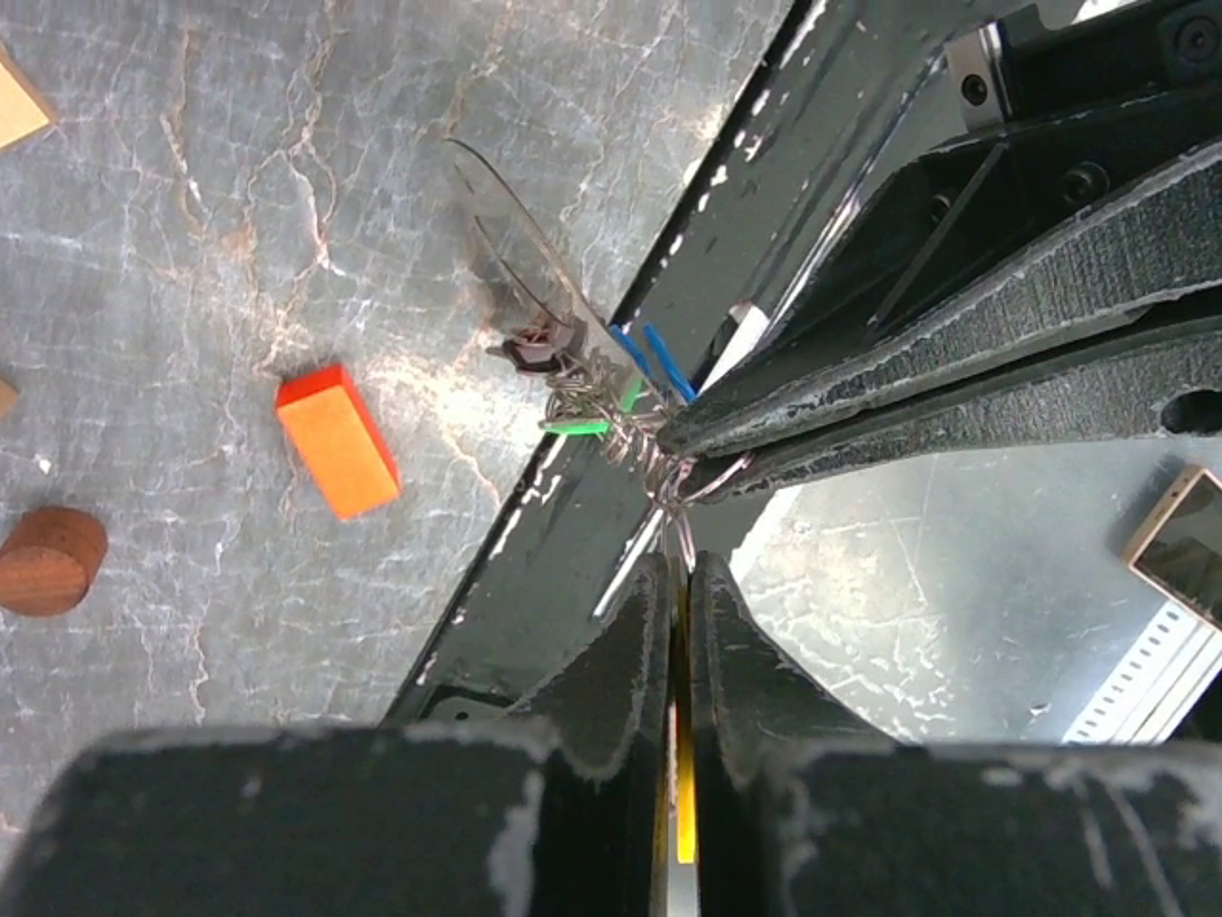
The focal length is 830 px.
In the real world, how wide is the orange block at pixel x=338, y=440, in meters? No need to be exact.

around 0.03 m

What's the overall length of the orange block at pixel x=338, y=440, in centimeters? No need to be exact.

around 6 cm

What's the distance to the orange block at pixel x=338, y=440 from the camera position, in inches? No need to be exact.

around 12 in

